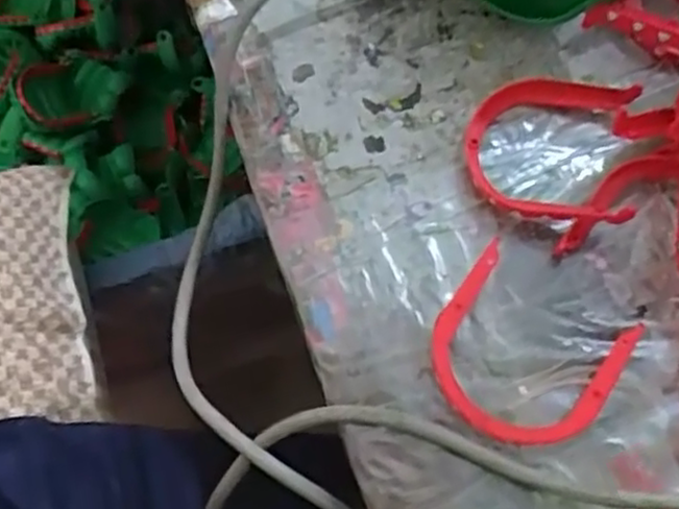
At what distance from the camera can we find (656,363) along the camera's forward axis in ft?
1.057

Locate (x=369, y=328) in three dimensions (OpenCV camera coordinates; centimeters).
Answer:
(1.3, 3.2, 32.9)

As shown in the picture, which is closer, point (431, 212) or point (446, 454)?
point (446, 454)

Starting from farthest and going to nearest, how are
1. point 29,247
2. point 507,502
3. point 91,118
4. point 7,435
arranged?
1. point 91,118
2. point 29,247
3. point 7,435
4. point 507,502

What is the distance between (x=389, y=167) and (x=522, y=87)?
77mm

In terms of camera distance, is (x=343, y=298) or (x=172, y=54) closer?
(x=343, y=298)

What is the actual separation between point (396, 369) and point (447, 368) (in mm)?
23

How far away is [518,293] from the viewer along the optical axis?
1.090ft

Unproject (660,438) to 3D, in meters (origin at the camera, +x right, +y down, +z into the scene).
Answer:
(0.134, 0.077, 0.310)

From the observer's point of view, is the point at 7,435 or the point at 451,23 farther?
the point at 7,435

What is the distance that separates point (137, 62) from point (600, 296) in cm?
72.8

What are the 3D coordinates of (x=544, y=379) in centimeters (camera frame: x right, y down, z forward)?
(8.8, 5.3, 31.9)

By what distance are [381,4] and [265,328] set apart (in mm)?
438

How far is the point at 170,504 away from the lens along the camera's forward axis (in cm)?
41.9

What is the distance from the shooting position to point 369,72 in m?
0.374

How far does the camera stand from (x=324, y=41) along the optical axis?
0.381 m

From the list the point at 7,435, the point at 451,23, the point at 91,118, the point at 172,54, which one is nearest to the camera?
the point at 451,23

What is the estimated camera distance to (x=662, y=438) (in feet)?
1.018

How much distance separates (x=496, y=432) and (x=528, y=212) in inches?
3.93

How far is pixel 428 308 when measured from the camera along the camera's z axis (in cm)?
33.4

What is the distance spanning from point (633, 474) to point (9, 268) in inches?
16.32

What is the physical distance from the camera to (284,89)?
0.376 metres

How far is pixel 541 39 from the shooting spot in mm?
379
